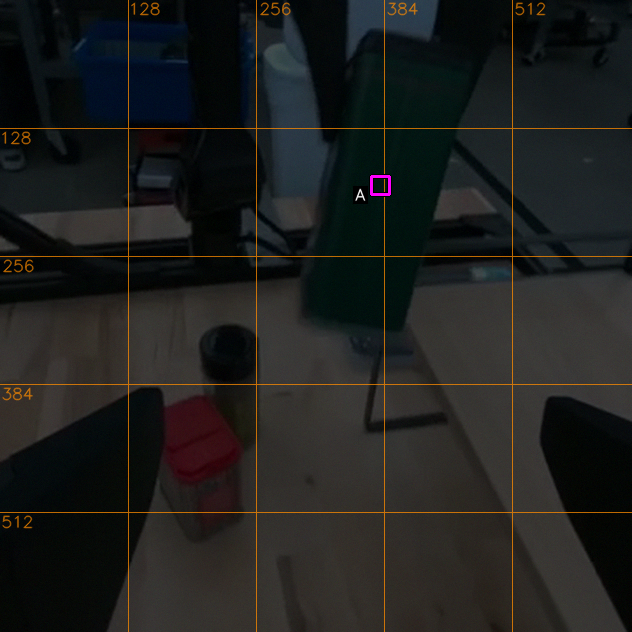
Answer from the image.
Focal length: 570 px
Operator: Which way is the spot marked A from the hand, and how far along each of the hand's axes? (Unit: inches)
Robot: right by 0.4 in / up by 1.4 in / forward by 2.6 in
